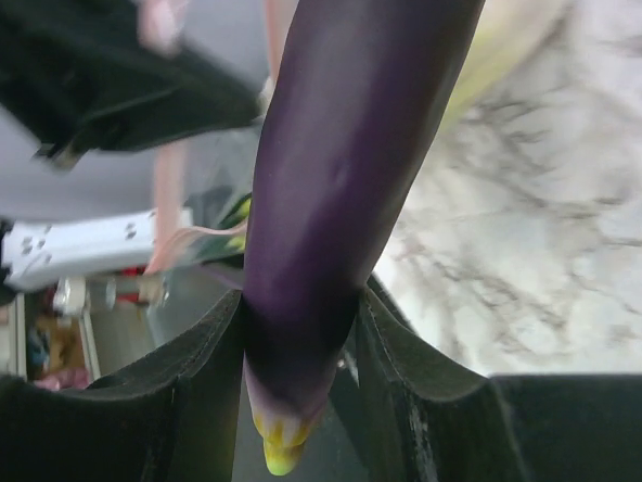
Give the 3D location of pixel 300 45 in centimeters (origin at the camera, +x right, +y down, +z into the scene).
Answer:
(-0.5, -4.7, 10.2)

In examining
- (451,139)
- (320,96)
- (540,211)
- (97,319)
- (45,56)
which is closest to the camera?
(320,96)

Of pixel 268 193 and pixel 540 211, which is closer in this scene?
pixel 268 193

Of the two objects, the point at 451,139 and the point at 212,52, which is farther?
the point at 212,52

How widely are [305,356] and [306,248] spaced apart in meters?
0.039

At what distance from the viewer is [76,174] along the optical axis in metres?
0.689

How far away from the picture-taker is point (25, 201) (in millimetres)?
673

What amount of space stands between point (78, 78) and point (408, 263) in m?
0.336

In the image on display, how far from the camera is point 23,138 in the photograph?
611mm

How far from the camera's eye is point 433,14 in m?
0.094

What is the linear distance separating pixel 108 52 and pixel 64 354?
293.7 cm

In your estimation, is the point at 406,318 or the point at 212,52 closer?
the point at 406,318

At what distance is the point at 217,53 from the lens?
2.154 ft

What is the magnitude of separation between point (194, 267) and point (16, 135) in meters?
0.349

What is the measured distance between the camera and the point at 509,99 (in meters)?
0.369

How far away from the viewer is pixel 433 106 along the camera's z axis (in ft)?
0.343

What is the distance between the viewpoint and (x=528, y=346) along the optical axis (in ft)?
1.135

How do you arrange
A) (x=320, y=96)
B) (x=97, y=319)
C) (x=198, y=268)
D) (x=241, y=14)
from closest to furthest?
(x=320, y=96) → (x=241, y=14) → (x=198, y=268) → (x=97, y=319)

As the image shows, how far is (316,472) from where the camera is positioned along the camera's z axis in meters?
0.525

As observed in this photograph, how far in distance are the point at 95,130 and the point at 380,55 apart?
16.5 centimetres

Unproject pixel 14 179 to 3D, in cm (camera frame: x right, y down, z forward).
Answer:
(-46.8, -9.4, 64.3)

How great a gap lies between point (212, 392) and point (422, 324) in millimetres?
365

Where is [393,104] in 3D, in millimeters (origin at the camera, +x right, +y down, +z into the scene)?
(17, -32, 100)
